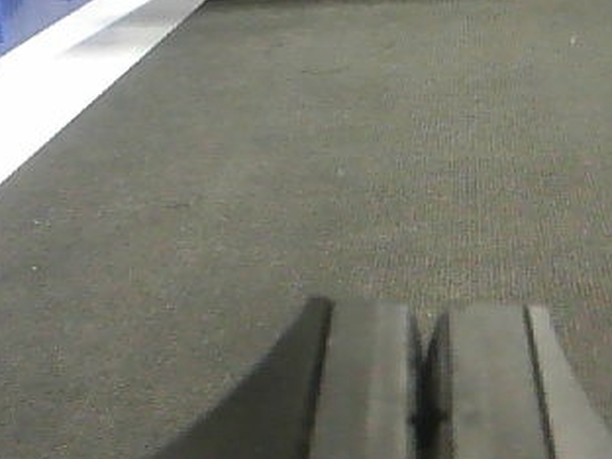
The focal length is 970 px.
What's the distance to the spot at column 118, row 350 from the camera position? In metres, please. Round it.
Depth: 0.41 m.
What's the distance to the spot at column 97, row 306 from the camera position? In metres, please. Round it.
Depth: 0.45 m.
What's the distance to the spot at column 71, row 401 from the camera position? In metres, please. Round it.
Depth: 0.38 m.
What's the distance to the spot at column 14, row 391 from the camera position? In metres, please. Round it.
Depth: 0.39 m.
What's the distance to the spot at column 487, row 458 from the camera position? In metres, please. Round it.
Depth: 0.08 m.
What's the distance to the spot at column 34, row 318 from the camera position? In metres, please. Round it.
Depth: 0.44 m.
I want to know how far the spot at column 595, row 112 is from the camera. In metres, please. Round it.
Close to 0.62 m.
